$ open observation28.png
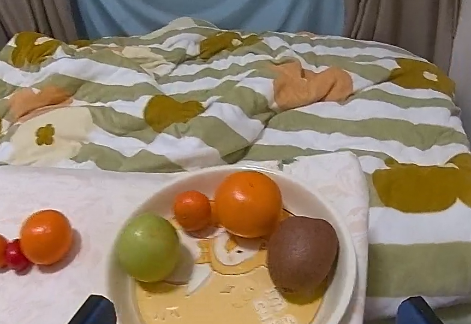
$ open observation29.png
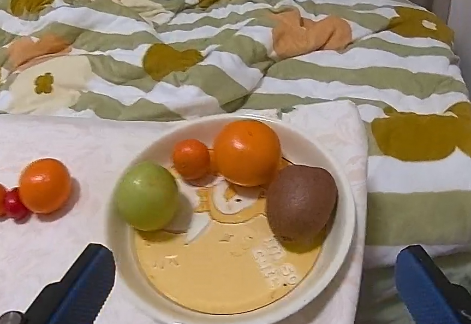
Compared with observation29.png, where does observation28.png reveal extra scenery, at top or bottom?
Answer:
top
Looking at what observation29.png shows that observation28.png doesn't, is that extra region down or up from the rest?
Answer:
down
